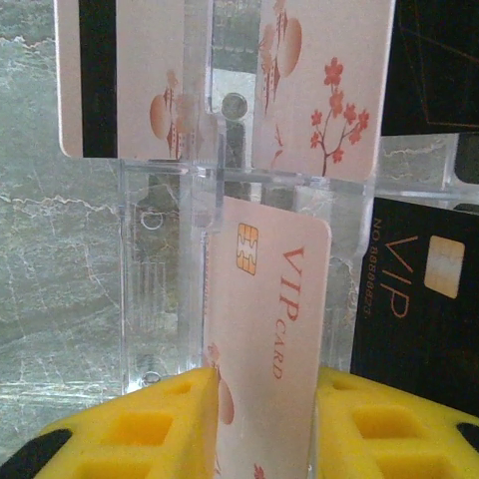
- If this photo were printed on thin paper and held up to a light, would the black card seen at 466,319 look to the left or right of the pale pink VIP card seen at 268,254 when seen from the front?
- right
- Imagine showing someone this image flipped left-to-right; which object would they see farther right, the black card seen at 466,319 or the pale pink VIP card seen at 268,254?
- the pale pink VIP card
